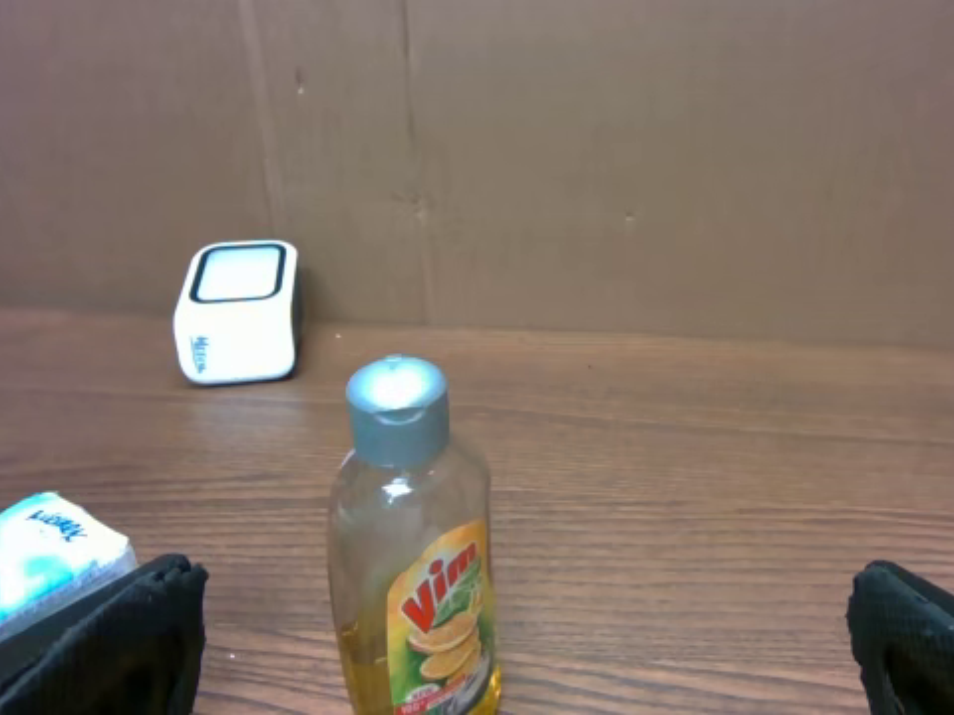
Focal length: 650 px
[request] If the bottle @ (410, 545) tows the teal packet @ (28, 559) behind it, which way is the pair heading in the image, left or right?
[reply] Right.
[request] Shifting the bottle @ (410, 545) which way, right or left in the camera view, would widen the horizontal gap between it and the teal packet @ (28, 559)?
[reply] Right.
